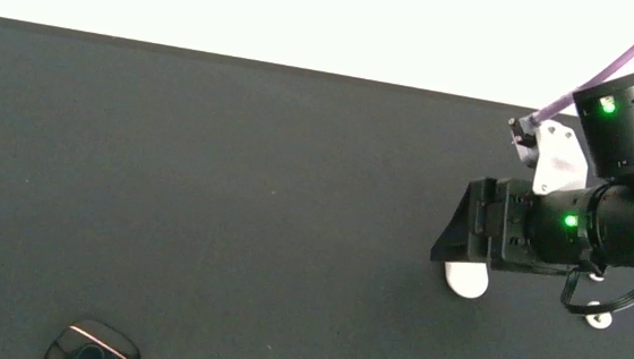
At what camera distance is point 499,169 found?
0.608 metres

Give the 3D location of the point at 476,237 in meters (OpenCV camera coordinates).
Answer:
(0.128, 0.047, 0.398)

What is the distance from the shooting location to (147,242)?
380 mm

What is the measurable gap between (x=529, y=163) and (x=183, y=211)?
11.25 inches

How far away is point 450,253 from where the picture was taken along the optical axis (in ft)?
1.423

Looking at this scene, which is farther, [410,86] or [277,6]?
[410,86]

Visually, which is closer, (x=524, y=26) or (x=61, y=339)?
(x=61, y=339)

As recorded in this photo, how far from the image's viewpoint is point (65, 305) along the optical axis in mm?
328

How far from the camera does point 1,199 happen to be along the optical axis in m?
0.361

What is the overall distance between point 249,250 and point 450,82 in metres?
0.408

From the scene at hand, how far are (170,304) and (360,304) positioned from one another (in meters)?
0.156

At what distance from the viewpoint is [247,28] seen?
0.554 metres

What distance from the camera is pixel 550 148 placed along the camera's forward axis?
0.386 m

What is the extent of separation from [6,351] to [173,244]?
0.440 feet

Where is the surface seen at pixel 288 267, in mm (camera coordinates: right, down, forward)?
(-24, 74, 410)

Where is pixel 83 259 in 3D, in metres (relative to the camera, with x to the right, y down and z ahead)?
(-0.171, 0.059, 0.353)

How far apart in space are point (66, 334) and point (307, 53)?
16.20 inches

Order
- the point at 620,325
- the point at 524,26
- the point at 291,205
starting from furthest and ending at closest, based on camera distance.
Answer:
1. the point at 524,26
2. the point at 620,325
3. the point at 291,205

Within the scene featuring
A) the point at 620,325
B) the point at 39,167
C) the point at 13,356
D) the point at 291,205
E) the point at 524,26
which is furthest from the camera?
the point at 524,26

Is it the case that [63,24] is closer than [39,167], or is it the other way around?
[39,167]

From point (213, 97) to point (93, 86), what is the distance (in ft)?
0.374

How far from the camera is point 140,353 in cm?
32.5

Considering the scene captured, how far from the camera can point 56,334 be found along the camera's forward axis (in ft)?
1.028
